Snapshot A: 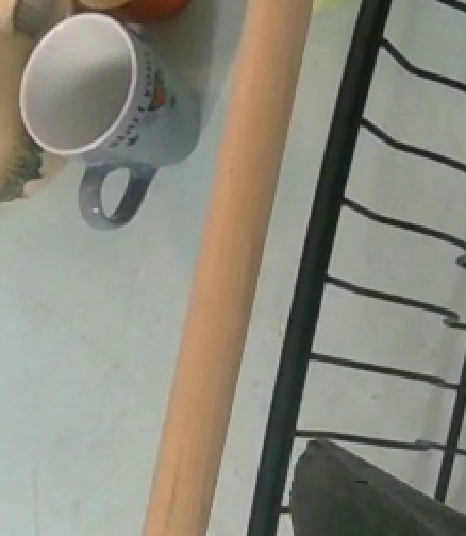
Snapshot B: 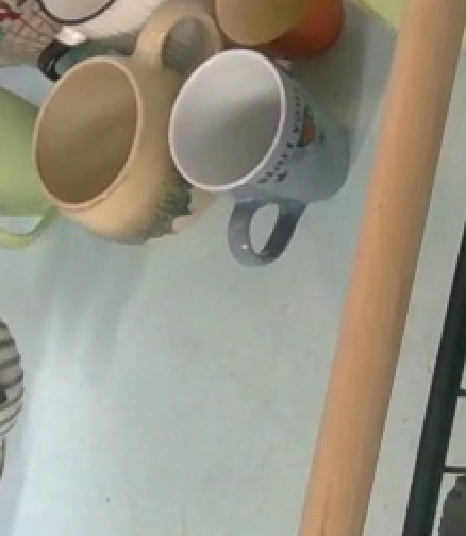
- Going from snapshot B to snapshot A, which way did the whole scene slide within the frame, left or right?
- left
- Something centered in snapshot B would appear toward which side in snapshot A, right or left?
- left
